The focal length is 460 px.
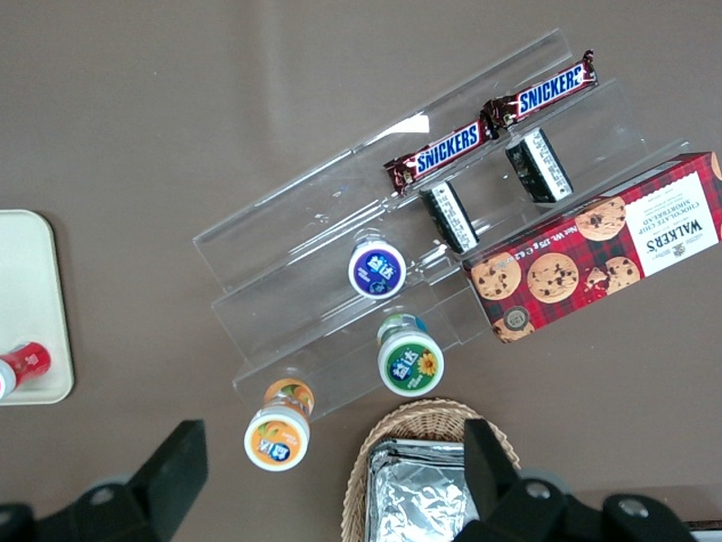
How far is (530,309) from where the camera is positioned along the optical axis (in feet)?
1.372

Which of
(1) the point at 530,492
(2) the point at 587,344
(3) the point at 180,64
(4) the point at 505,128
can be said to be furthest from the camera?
(2) the point at 587,344

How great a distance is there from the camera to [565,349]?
1.966 ft

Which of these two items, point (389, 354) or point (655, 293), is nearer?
point (389, 354)

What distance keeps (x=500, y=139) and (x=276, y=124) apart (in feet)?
0.881

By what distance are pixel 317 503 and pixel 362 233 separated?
1.262 ft

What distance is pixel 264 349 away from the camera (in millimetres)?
593

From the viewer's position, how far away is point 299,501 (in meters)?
0.638

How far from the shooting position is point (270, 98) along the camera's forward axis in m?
0.549

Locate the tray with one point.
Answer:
(31, 307)

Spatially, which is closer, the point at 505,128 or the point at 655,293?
the point at 505,128

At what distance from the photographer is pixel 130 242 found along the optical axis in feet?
1.891

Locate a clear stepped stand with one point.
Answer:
(373, 242)

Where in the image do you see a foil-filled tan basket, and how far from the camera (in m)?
[424,483], 0.561 m

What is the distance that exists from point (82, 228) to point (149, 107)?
0.173m

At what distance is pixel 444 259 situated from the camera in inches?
20.91

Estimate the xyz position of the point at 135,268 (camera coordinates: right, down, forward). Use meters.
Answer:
(-0.287, -0.003, 0.583)

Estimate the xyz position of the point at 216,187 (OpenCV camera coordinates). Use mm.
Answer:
(-180, -103, 565)

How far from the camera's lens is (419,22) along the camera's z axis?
53.3 centimetres

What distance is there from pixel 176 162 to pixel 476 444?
0.537 metres
